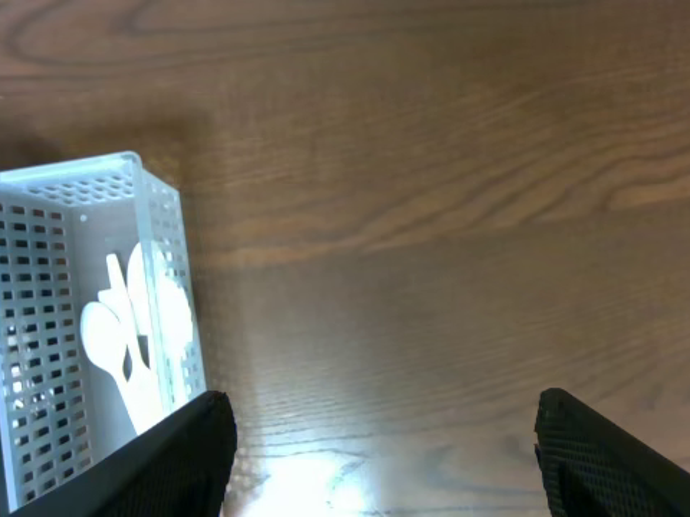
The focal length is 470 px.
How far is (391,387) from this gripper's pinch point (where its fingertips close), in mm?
326

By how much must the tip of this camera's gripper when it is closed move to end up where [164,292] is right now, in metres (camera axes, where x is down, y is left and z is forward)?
(-0.009, 0.141, 0.265)

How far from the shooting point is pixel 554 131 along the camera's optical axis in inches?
15.97

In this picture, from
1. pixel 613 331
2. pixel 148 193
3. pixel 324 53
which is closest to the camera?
pixel 148 193

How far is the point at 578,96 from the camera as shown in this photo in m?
0.405

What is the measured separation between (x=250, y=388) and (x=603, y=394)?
0.310 metres

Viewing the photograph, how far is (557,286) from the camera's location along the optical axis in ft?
1.311

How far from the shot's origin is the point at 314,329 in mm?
417

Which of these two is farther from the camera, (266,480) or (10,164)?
(10,164)

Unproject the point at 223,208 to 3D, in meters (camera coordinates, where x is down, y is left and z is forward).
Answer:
(-0.045, 0.109, 0.429)

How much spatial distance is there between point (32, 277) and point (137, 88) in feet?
0.623

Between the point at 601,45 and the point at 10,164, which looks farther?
the point at 10,164

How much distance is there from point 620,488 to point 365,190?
0.369m

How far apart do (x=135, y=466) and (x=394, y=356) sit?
14.05 inches

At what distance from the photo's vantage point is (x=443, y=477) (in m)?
0.401

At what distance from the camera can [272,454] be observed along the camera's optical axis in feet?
1.363

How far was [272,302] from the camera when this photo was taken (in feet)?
1.382

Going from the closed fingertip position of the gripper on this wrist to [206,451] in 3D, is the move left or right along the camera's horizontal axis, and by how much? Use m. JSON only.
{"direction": "left", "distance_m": 0.031}

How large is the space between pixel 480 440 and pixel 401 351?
0.340 ft

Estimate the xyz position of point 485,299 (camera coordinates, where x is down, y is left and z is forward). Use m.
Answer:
(0.036, -0.124, 0.405)

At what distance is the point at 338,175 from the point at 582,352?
26.7 cm

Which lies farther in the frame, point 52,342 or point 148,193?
point 52,342

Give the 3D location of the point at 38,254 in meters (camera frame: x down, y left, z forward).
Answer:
(-0.003, 0.250, 0.396)

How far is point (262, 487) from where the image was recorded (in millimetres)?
415

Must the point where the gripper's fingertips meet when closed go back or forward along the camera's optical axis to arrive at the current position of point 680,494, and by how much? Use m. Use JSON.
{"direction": "back", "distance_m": 0.042}

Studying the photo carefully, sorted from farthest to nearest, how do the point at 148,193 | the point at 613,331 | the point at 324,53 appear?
the point at 324,53 > the point at 613,331 > the point at 148,193

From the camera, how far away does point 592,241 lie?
39.8cm
